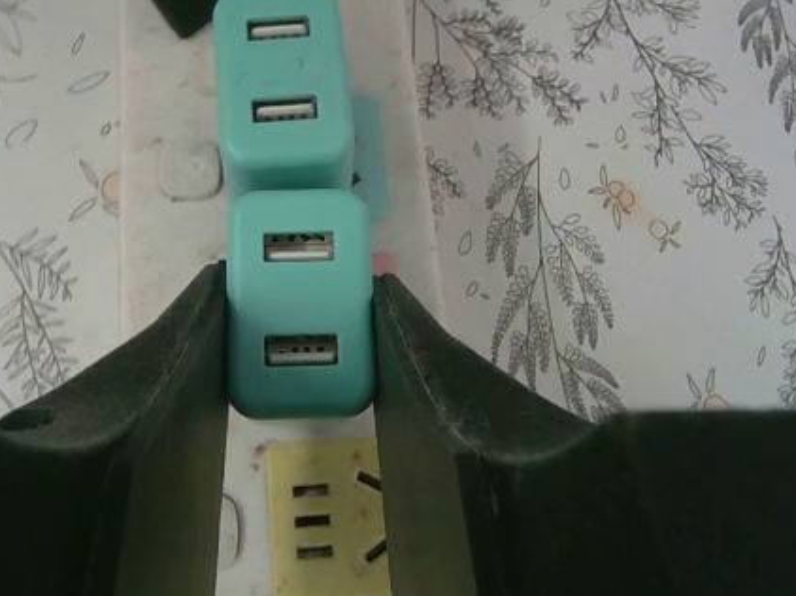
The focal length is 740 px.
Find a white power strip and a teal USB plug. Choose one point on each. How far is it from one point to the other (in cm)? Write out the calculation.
White power strip: pixel (172, 197), depth ≈ 18.3 cm
Teal USB plug: pixel (298, 253), depth ≈ 13.2 cm
Difference across the image ≈ 3.4 cm
Depth difference = 18.3 - 13.2 = 5.1 cm
Straight-line distance = sqrt(difference across the image^2 + depth difference^2) = sqrt(3.4^2 + 5.1^2) = 6.1 cm
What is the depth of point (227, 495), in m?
0.163
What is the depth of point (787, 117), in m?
0.230
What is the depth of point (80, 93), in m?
0.224
